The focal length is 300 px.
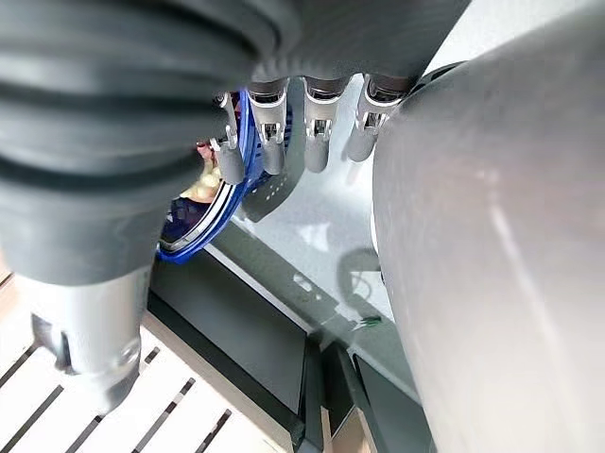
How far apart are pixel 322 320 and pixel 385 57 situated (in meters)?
0.769

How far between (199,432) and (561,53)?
0.550 m

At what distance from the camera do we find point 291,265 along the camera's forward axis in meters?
0.788

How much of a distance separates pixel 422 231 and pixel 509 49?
57 mm

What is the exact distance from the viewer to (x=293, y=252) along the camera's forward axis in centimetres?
77.9

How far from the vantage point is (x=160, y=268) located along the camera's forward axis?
50.6cm

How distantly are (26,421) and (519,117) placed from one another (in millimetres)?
635

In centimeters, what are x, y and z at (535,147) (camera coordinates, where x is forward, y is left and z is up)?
(6.6, -5.5, 2.1)

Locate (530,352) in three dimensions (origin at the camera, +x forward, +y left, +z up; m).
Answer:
(0.061, -0.050, -0.023)

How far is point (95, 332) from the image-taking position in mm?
68

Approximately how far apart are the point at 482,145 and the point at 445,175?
11 millimetres

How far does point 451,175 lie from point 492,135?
0.042 feet

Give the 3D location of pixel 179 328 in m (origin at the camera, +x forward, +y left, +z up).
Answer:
(0.408, 0.146, -0.119)

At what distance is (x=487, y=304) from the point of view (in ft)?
0.228

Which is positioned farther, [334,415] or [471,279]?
[334,415]

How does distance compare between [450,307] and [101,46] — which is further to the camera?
[450,307]

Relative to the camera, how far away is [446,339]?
0.079 metres

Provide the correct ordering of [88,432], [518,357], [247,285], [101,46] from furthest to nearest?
[247,285]
[88,432]
[518,357]
[101,46]

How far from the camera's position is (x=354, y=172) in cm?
69.2

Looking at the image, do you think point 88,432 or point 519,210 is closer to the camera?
point 519,210

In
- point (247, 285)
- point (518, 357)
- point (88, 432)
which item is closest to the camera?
point (518, 357)

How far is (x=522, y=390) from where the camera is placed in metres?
0.062

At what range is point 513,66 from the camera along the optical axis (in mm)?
78
